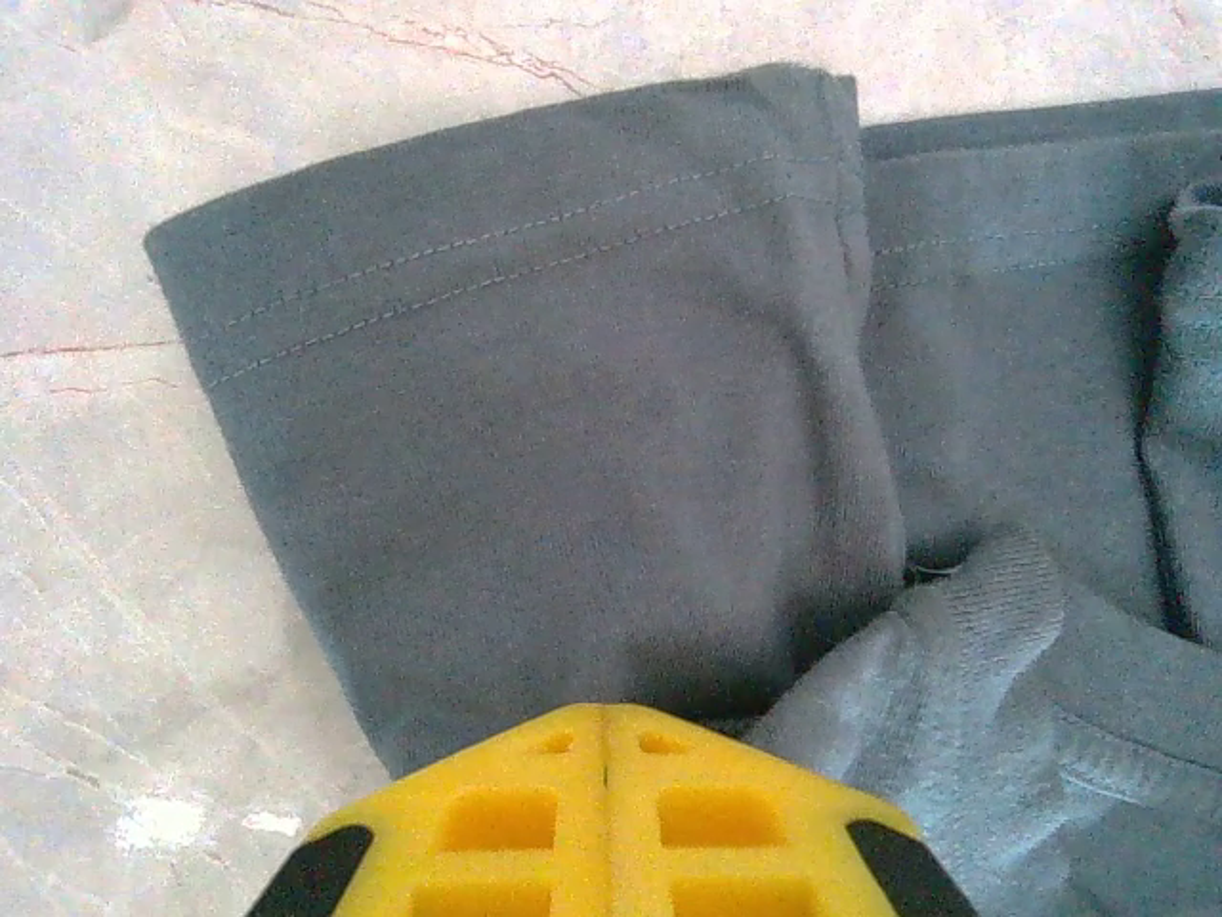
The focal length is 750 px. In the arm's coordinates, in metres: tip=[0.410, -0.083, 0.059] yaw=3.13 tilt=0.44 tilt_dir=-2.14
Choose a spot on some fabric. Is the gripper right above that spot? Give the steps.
Fabric: at (608, 392)
Where the gripper would land: (580, 698)
Gap right in the image ≈ 0.005 m
Gap up in the image ≈ 0.044 m
Image right, in the arm's axes = (cos(yaw), sin(yaw)) = (cos(3.13), sin(3.13)) = (-1.000, 0.012)
Image up, in the arm's axes = (-sin(yaw), cos(yaw)) = (-0.012, -1.000)
Move = gap right × image right + gap up × image up = 0.005 × (-1.000, 0.012) + 0.044 × (-0.012, -1.000) = (-0.006, -0.044) m
New position = tip + move = (0.410, -0.083) + (-0.006, -0.044) = (0.404, -0.127) m
Distance to move = √((-0.006)² + (-0.044)²) = 0.044 m
Lined up (within 0.02 m)? 0.044 ≥ 0.02, so no
